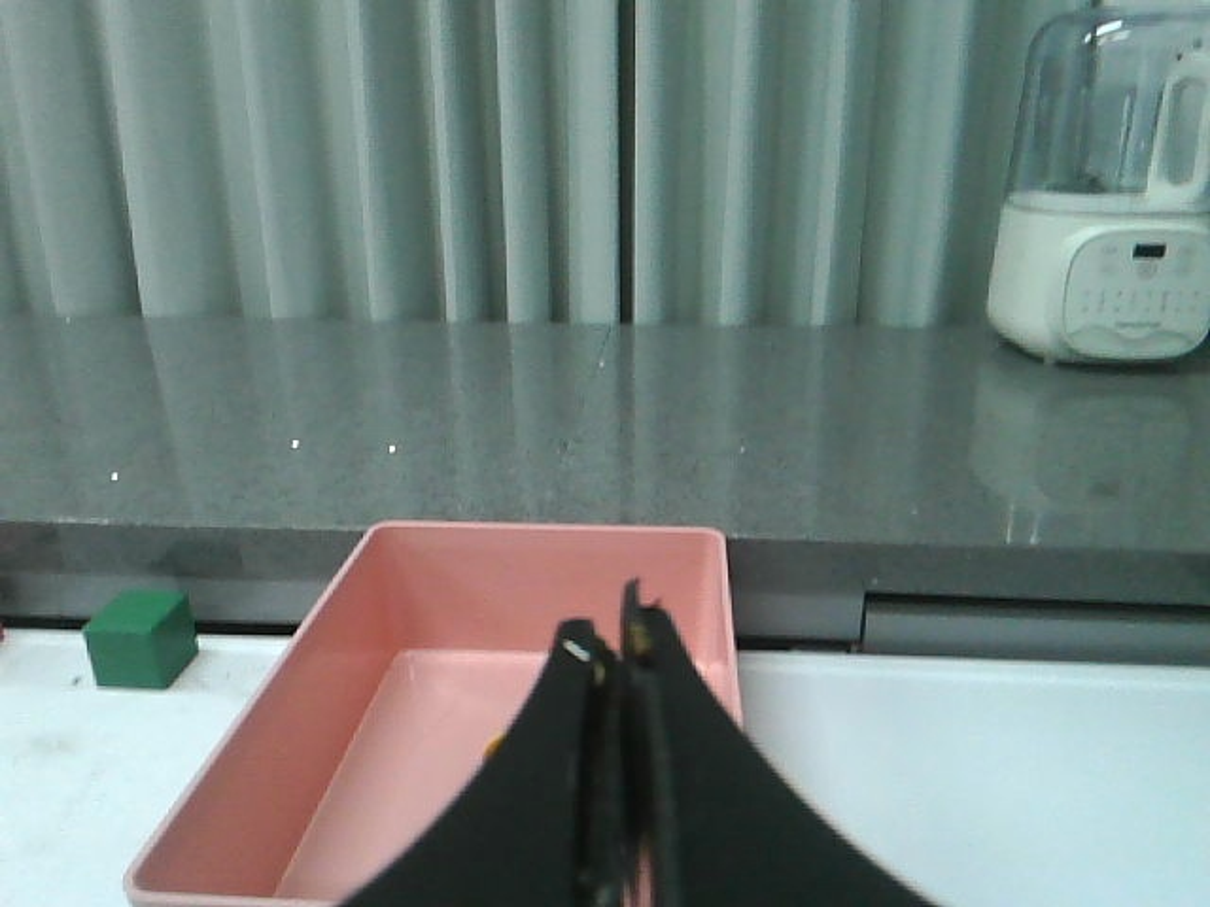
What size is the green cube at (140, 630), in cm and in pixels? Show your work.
Real size ≈ 6.4 cm
Edges: (140, 592), (140, 686)
Apparent size = 686 − 592 = 94 px
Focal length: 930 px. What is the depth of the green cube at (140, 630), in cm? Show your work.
Depth = focal length × real size / apparent size = 930 × 6.4 / 94 = 63.3 cm
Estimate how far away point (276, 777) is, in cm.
47.4
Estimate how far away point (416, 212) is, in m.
1.237
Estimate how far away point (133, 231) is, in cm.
124.9
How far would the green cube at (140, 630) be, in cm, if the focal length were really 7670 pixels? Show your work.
Depth = focal length × real size / apparent size = 7670 × 6.4 / 94 = 522.2 cm
